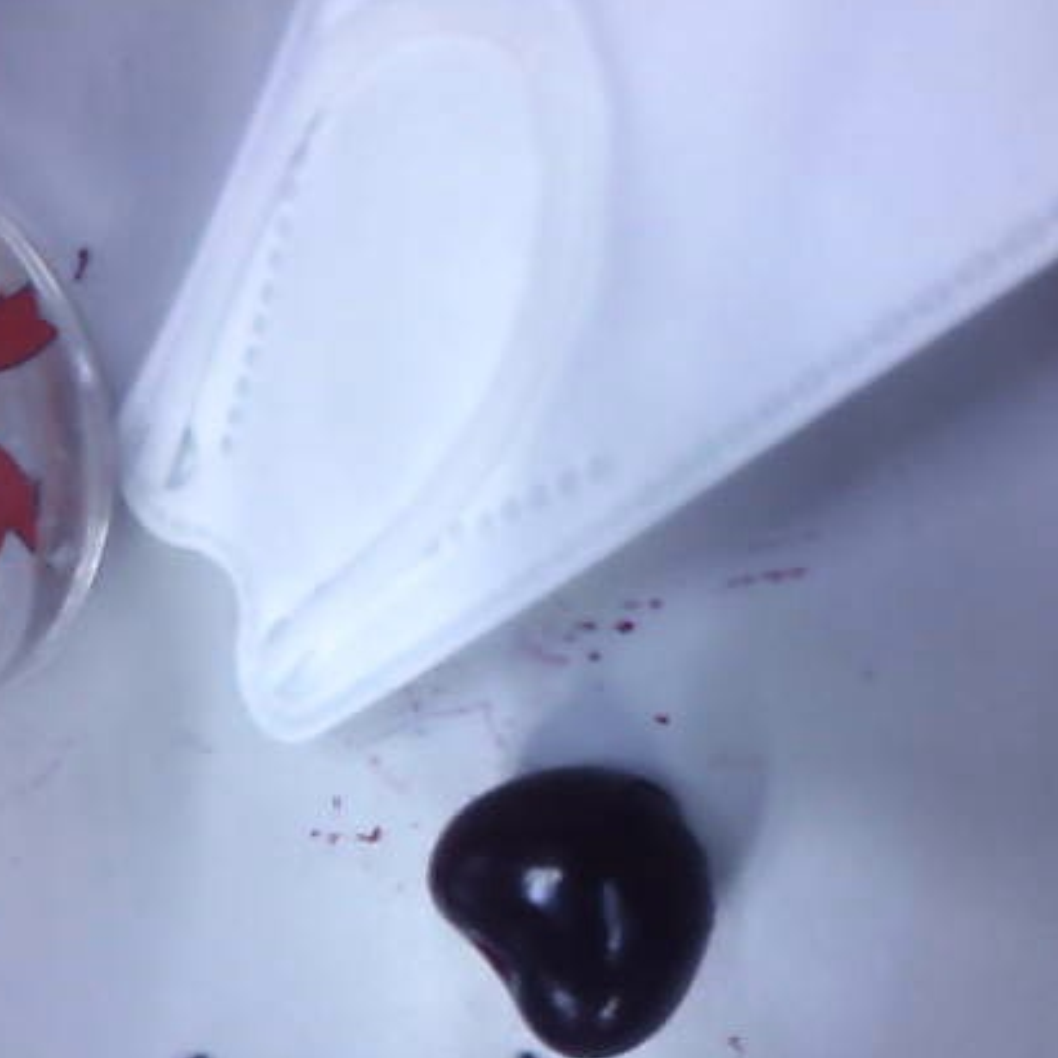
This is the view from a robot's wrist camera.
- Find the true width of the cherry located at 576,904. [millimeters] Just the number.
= 25
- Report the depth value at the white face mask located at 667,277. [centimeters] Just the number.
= 10.0
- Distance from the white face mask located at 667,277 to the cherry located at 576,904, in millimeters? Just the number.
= 61
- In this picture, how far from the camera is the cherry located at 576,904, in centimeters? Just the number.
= 11.8
